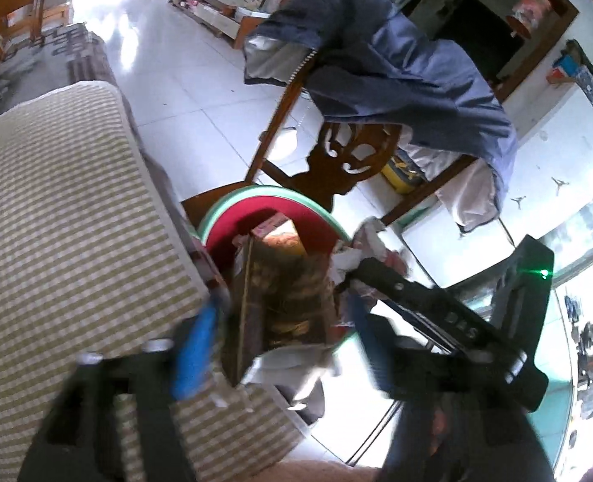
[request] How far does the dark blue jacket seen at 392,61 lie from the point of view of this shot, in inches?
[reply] The dark blue jacket seen at 392,61 lies at roughly 12.8 inches from the camera.
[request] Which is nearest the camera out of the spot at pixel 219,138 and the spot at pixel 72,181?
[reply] Weighing the spot at pixel 219,138 against the spot at pixel 72,181 for camera distance, the nearer is the spot at pixel 72,181.
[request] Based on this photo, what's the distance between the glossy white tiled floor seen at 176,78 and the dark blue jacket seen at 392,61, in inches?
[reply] The actual distance between the glossy white tiled floor seen at 176,78 and the dark blue jacket seen at 392,61 is close to 65.9 inches.
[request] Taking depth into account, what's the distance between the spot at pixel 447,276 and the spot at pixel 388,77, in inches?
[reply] From the spot at pixel 447,276 to the spot at pixel 388,77 it is 58.3 inches.
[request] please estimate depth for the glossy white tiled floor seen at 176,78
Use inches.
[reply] Looking through the camera, the glossy white tiled floor seen at 176,78 is about 54.2 inches away.
